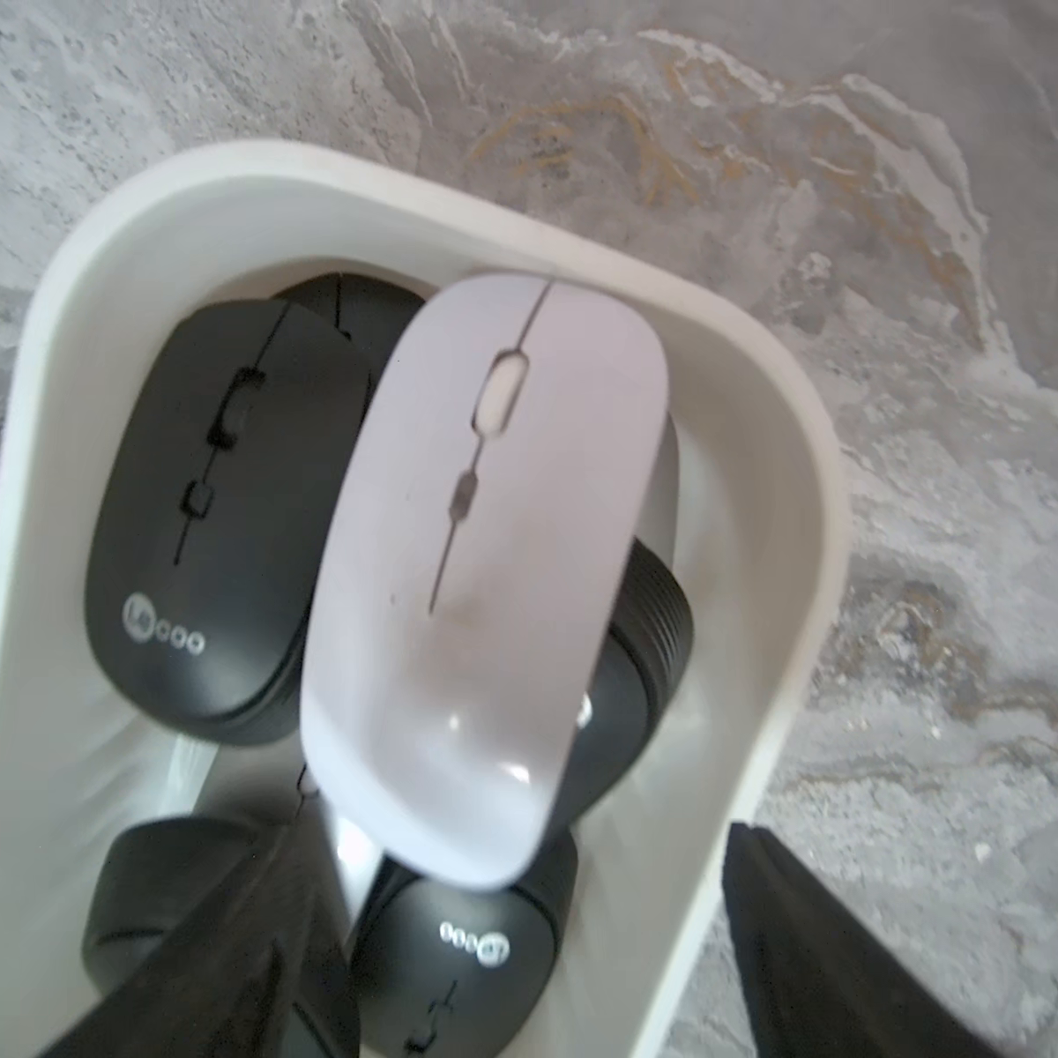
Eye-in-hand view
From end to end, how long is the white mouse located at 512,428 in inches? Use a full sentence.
A ruler laid along the white mouse located at 512,428 would read about 4.1 in.
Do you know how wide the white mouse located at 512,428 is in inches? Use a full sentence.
Side to side, the width of the white mouse located at 512,428 is about 2.1 in.
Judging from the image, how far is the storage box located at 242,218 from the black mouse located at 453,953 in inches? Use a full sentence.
Measured point to point, the storage box located at 242,218 and the black mouse located at 453,953 are 7.3 in apart.
